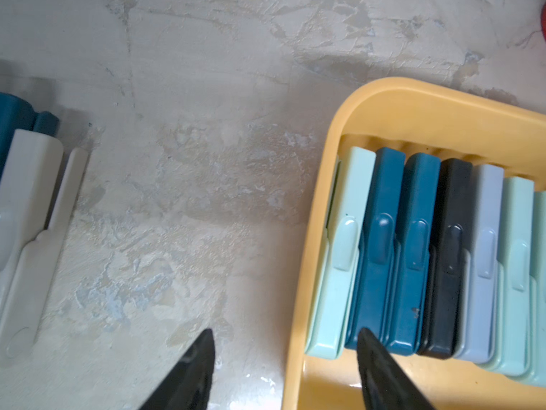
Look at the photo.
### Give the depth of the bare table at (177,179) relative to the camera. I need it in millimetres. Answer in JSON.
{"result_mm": 202}

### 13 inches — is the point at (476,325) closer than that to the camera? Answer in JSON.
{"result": true}

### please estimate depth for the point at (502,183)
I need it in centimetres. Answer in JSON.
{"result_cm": 17.3}

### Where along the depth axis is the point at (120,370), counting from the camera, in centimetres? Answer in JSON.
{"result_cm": 18.5}

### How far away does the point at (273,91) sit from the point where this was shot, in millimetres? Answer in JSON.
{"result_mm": 214}

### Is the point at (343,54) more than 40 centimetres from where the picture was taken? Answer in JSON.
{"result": false}

